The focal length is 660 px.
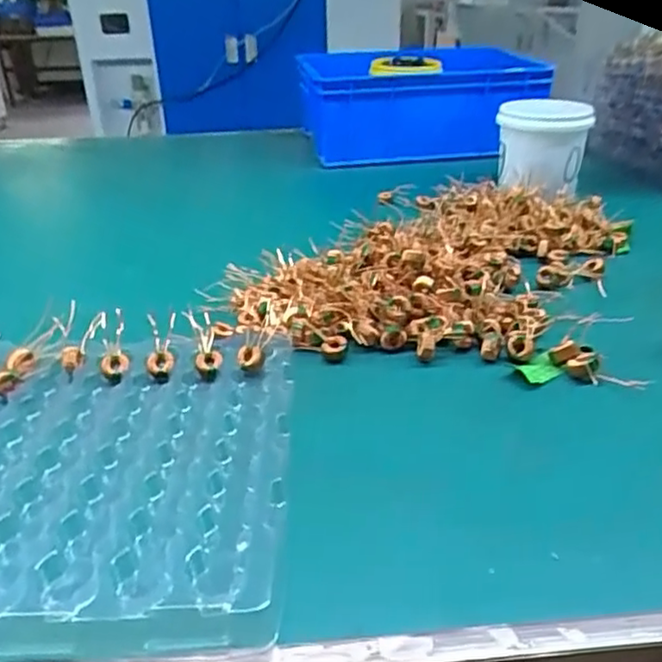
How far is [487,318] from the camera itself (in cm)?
57.0

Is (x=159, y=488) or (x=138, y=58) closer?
(x=159, y=488)

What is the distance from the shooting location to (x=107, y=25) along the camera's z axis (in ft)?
7.625

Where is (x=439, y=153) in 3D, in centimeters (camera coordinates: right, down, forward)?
(18.1, -29.6, 109.9)

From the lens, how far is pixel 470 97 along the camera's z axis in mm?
1064

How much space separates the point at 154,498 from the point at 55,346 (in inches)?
8.03

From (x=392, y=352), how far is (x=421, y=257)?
0.116m

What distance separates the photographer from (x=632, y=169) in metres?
1.109

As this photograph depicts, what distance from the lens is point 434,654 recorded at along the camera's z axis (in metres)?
0.294

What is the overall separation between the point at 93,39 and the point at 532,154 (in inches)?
80.74

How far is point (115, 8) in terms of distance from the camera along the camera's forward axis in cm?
224.8

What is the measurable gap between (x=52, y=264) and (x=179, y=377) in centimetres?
121.5

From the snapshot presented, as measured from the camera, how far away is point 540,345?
21.39 inches

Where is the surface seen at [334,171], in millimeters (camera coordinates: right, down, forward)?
(5, -267, 1097)

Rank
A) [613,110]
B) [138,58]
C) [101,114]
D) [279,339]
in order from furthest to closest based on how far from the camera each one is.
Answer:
1. [101,114]
2. [138,58]
3. [613,110]
4. [279,339]

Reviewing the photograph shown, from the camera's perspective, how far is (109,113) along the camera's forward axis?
2.626 m

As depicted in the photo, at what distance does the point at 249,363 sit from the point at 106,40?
2.211 metres

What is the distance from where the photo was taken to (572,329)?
53.4 centimetres

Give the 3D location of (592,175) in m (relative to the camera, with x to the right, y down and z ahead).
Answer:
(0.442, -0.263, 1.111)

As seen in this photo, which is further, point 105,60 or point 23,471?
point 105,60

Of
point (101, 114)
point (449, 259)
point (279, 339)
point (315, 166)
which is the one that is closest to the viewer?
point (279, 339)

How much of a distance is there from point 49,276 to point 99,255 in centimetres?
13.3

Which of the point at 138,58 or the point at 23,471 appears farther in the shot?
the point at 138,58
